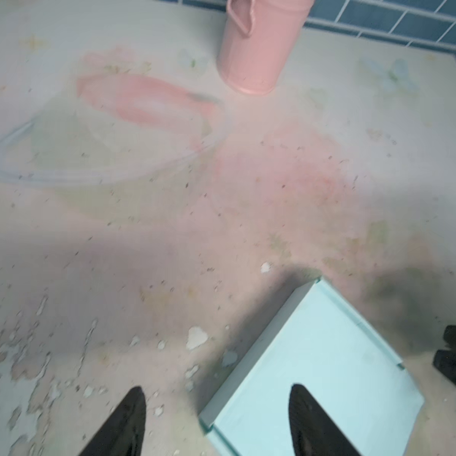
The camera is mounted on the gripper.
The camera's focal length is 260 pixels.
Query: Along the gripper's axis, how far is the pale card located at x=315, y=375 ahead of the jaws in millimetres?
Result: around 81 millimeters
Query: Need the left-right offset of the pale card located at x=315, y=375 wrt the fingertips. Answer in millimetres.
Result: 83 millimeters right
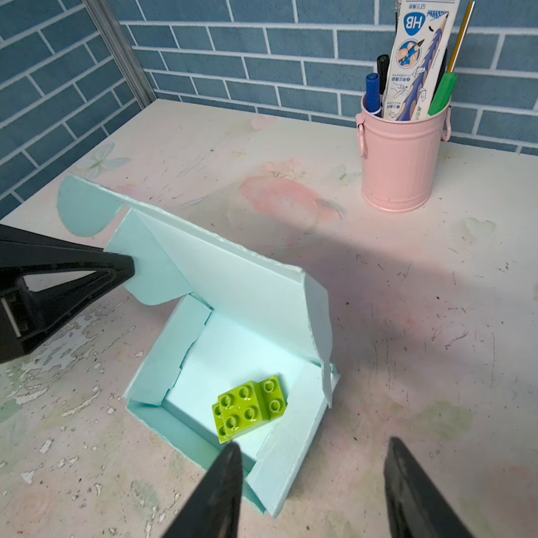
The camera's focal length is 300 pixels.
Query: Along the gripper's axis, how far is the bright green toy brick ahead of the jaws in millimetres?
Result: around 119 millimeters
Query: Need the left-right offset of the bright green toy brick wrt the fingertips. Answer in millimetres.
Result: 47 millimeters left
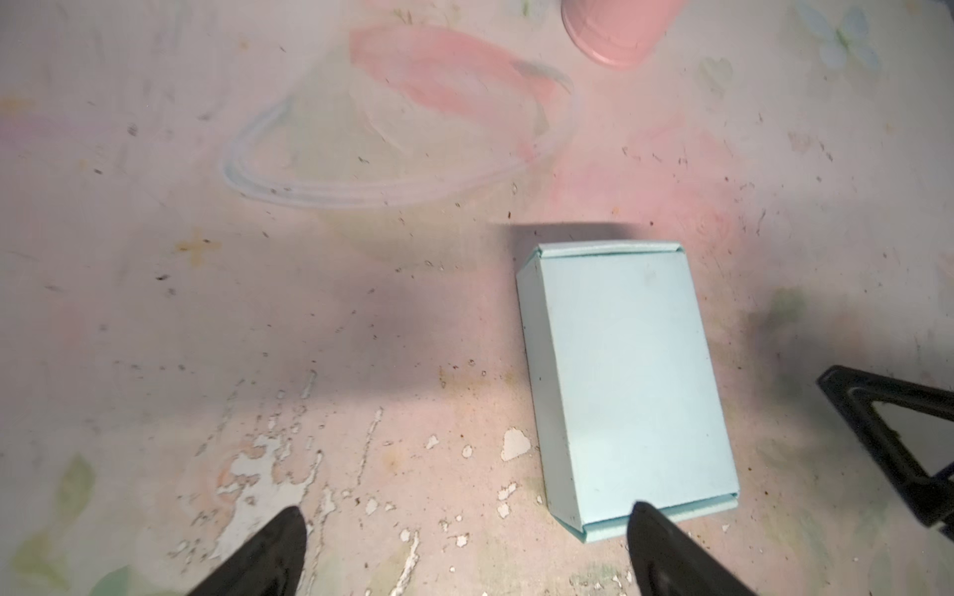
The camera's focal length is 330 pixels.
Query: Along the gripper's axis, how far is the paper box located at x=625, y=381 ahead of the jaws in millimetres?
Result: around 100 millimeters
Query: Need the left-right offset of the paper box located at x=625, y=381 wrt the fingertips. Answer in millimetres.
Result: 97 millimeters right
